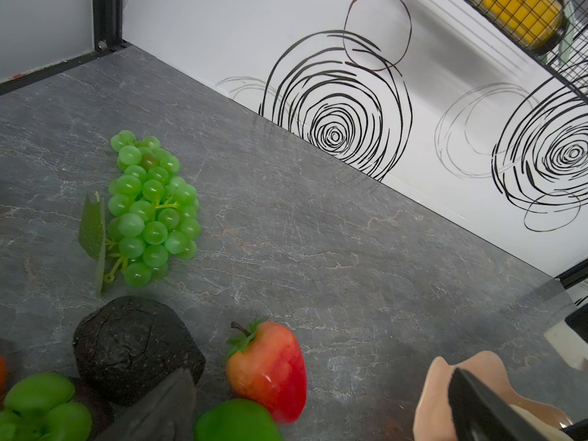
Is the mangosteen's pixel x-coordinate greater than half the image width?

No.

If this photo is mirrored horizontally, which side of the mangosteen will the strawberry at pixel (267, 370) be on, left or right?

Left.

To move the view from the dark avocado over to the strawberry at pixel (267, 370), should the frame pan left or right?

Right.

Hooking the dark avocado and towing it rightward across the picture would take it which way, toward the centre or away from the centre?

Toward the centre.

